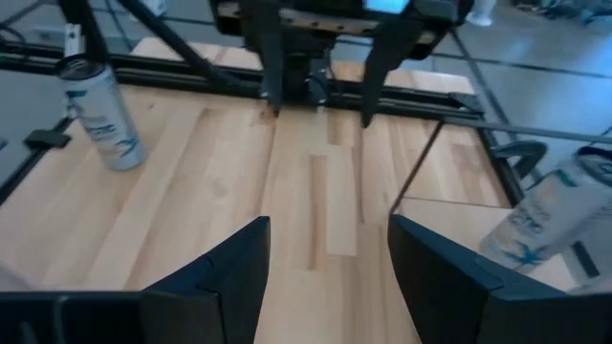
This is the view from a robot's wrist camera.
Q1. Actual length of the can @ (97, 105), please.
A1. ~15.8 centimetres

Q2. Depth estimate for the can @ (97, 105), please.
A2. ~36.8 centimetres

